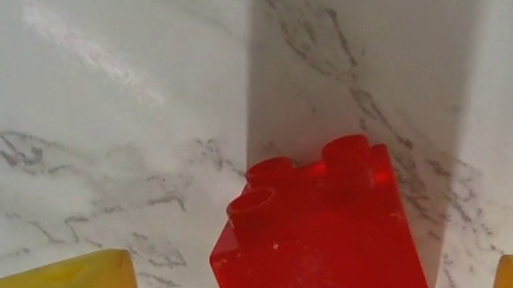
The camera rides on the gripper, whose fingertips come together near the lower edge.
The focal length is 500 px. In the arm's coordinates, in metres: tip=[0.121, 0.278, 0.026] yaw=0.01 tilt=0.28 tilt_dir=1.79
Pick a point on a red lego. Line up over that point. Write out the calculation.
Red lego: at (317, 265)
Going straight down, the gripper lands at: (315, 279)
Error right in the picture ≈ 0.001 m
Error up in the picture ≈ 0.009 m
Picture right, in the arm's axes = (cos(yaw), sin(yaw)) = (cos(0.01), sin(0.01)) = (1.000, 0.010)
Picture up, in the arm's axes = (-sin(yaw), cos(yaw)) = (-0.010, 1.000)
Move = error right * picture right + error up * picture up = 0.001 * (1.000, 0.010) + 0.009 * (-0.010, 1.000) = (0.001, 0.009) m
Goal = tip + move = (0.121, 0.278) + (0.001, 0.009) = (0.122, 0.287) m
Length of the move = sqrt(0.001^2 + 0.009^2) = 0.009 m
Lined up to begin with (within 0.02 m)? 0.009 < 0.02, so yes
